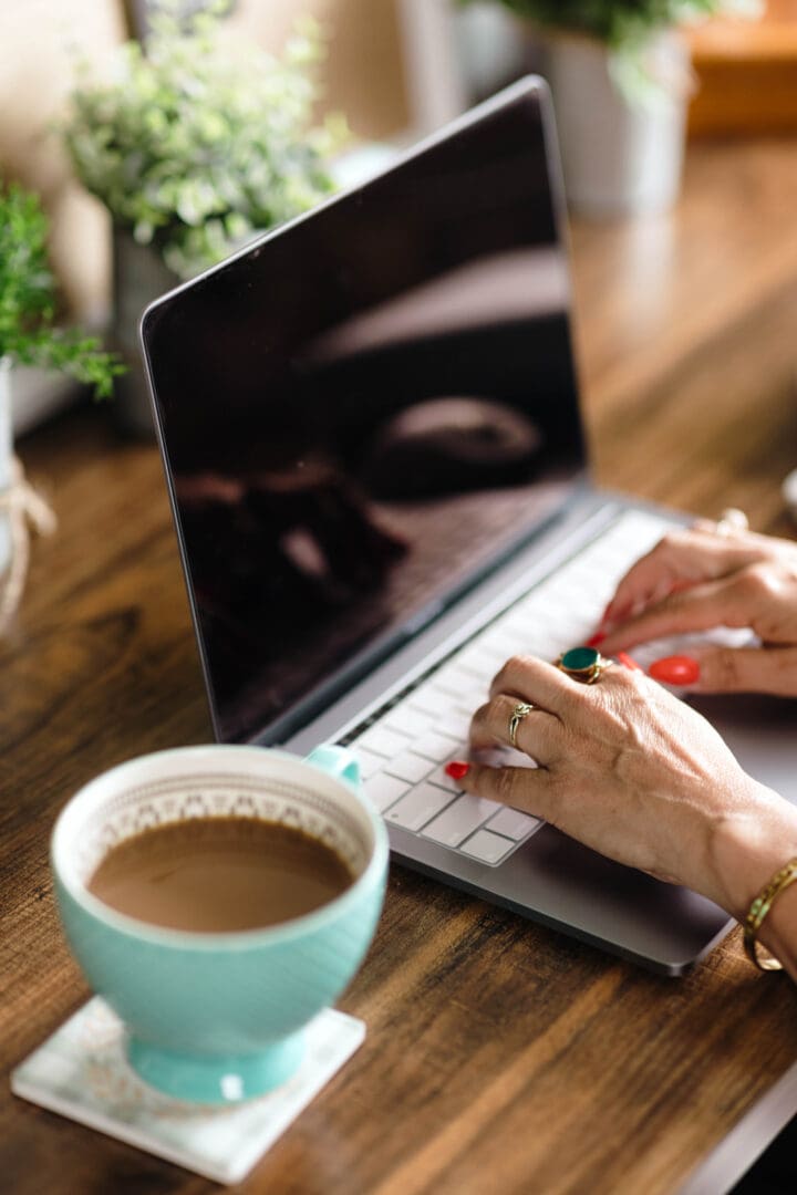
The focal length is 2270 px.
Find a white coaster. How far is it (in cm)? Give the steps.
Location: (166, 1120)
Edges: (11, 1084), (310, 1101)
Apparent span = sqrt((310 - 11)^2 + (1101 - 1084)^2) = 299 px
Physical span ≈ 10.4 cm
Distance from the camera = focal length * physical span / apparent span = 2270 * 10.4 / 299 = 79.0 cm
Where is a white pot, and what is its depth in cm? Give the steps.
Location: (618, 127)
Edges: (601, 43), (632, 212)
Apparent span = sqrt((632 - 601)^2 + (212 - 43)^2) = 172 px
Physical span ≈ 11.2 cm
Distance from the camera = focal length * physical span / apparent span = 2270 * 11.2 / 172 = 147.8 cm
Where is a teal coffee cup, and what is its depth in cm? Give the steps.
Location: (220, 975)
Edges: (195, 1101), (245, 749)
Apparent span = sqrt((245 - 195)^2 + (1101 - 749)^2) = 356 px
Physical span ≈ 11.9 cm
Distance from the camera = focal length * physical span / apparent span = 2270 * 11.9 / 356 = 75.9 cm
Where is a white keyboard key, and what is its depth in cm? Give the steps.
Location: (459, 820)
Edges: (424, 837), (494, 801)
Apparent span = sqrt((494 - 424)^2 + (837 - 801)^2) = 79 px
Physical span ≈ 3.1 cm
Distance from the camera = focal length * physical span / apparent span = 2270 * 3.1 / 79 = 89.1 cm
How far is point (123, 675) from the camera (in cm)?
102.8
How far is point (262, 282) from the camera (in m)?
0.931
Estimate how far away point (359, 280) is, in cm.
99.2
